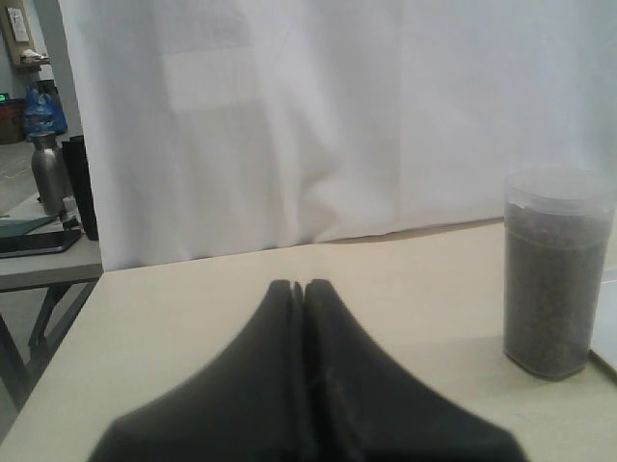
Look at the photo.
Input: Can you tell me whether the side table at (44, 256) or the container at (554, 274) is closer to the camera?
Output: Comparing the side table at (44, 256) with the container at (554, 274), the nearer to the camera is the container.
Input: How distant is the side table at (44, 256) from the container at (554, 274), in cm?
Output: The direct distance between the container at (554, 274) and the side table at (44, 256) works out to 83.6 centimetres.
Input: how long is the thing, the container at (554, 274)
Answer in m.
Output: Measured along its longest side, the container at (554, 274) is about 0.191 metres.
